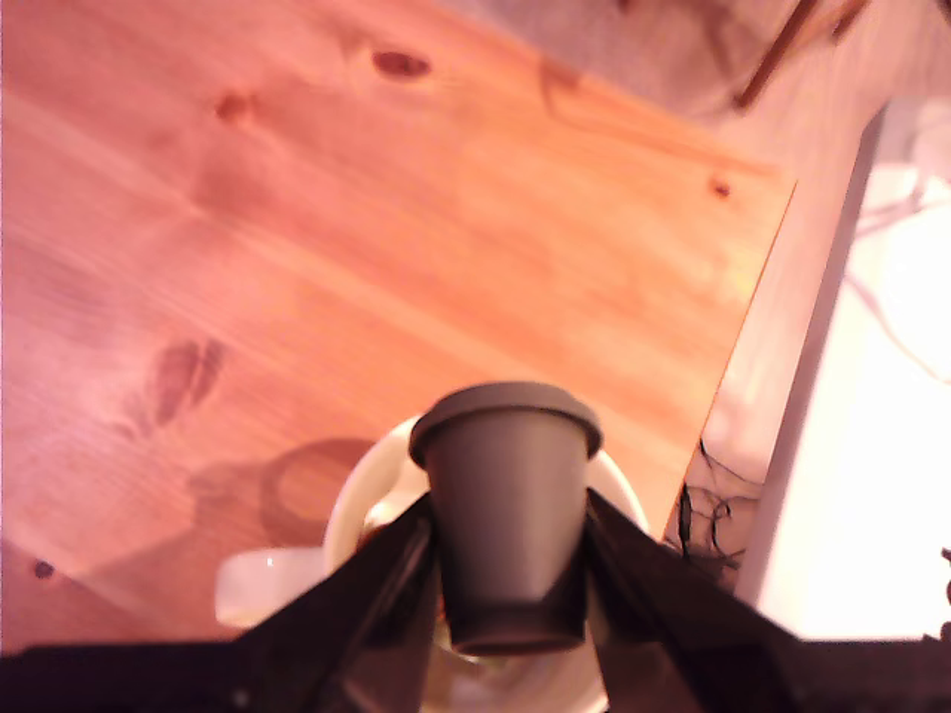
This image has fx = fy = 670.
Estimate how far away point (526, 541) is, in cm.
10.6
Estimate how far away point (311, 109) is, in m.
0.318
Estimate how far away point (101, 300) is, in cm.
26.1
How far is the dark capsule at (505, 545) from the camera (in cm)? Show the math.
Physical size: about 4.4 cm
Edge pixels: (505, 382), (505, 655)
Apparent size = 655 - 382 = 273 px
Distance = focal length * physical size / apparent size = 670 * 4.4 / 273 = 10.8 cm
